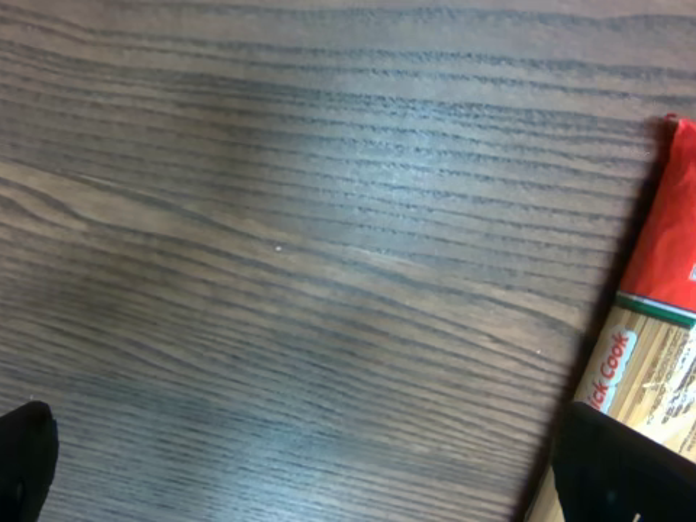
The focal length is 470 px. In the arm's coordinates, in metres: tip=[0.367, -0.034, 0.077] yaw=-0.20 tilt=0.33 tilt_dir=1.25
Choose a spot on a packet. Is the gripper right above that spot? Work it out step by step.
Packet: at (670, 377)
Where the gripper would land: (286, 321)
Error right in the image: about 0.137 m
Error up in the image: about -0.015 m
Image right, in the arm's axes = (cos(yaw), sin(yaw)) = (cos(-0.20), sin(-0.20)) = (0.980, -0.199)
Image up, in the arm's axes = (-sin(yaw), cos(yaw)) = (0.199, 0.980)
Move = error right * image right + error up * image up = 0.137 * (0.980, -0.199) + (-0.015) * (0.199, 0.980) = (0.131, -0.042) m
Goal = tip + move = (0.367, -0.034) + (0.131, -0.042) = (0.498, -0.076) m
Length of the move = sqrt(0.131^2 + (-0.042)^2) = 0.138 m
Lined up (within 0.02 m)? 0.138 >= 0.02, so no
